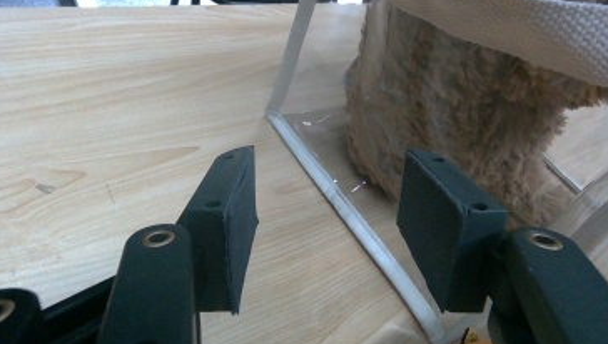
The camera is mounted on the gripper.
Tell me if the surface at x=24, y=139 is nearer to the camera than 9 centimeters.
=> no
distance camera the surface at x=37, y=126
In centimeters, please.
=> 22.4 centimeters
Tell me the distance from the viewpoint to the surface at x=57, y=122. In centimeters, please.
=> 23.0 centimeters
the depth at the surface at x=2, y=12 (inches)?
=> 11.2 inches
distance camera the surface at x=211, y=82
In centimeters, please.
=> 30.0 centimeters
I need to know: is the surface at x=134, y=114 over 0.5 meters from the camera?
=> no
